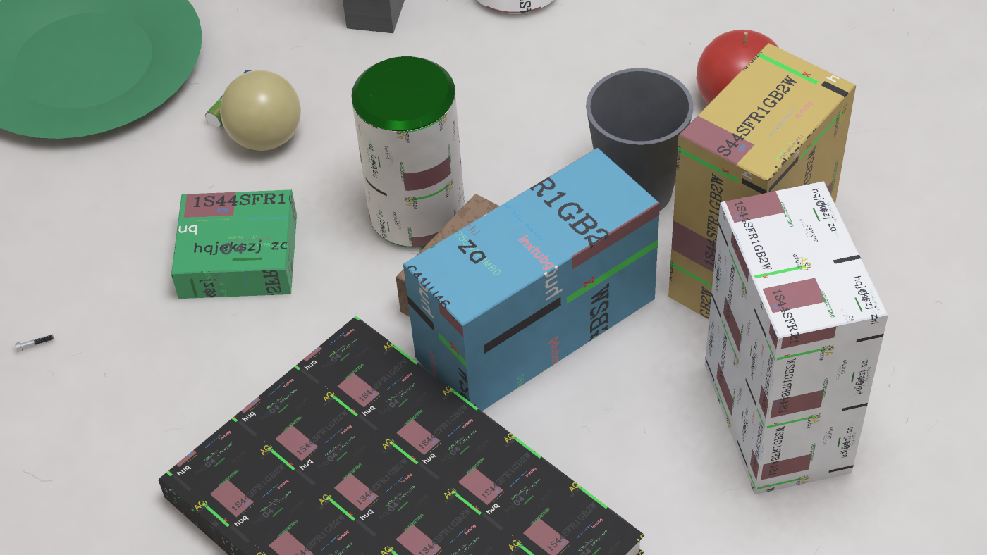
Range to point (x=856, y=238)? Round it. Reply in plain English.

From where the picture was taken, point (x=856, y=238) is about 1.13 m away.

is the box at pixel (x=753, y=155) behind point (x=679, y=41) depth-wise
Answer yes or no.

no

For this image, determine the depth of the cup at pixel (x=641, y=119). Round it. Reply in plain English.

The depth at the cup at pixel (x=641, y=119) is 1.15 m.

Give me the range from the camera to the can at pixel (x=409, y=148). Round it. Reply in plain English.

Along the camera's viewing axis, the can at pixel (x=409, y=148) is 1.06 m out.

